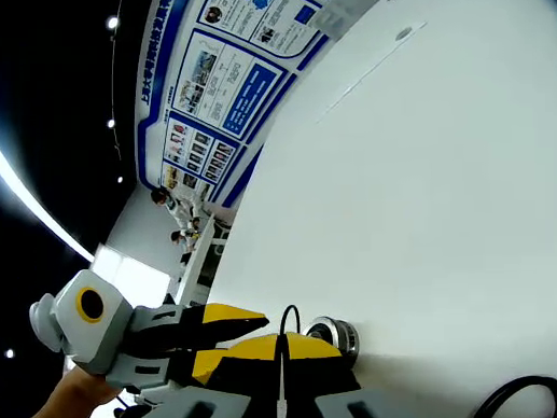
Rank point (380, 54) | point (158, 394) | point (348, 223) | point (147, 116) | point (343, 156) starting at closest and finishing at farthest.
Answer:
point (158, 394) < point (348, 223) < point (343, 156) < point (380, 54) < point (147, 116)

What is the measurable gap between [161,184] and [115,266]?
5.768 feet

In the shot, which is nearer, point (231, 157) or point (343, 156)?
point (343, 156)

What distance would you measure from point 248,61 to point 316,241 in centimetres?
222.2

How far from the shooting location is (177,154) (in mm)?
3131

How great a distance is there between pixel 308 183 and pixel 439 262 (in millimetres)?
236

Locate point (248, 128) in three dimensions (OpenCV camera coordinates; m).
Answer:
(-0.357, -0.956, 2.580)

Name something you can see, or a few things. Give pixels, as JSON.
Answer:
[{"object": "thin black rubber ring", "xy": [284, 316]}]

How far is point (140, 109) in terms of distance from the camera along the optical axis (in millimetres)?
2511

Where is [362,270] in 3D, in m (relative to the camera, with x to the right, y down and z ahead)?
(0.060, 0.044, 0.151)

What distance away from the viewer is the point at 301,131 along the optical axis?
0.501m

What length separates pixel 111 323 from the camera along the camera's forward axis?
0.128m

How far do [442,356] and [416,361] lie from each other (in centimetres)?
1.5

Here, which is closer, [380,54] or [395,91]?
[395,91]

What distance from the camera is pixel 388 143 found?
0.189 metres

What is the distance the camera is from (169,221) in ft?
13.110

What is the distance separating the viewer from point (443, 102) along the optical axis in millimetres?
137

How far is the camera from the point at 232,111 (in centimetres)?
240.2
